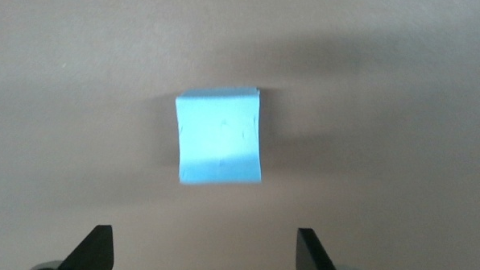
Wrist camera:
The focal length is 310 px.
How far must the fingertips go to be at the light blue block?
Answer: 8.7 centimeters
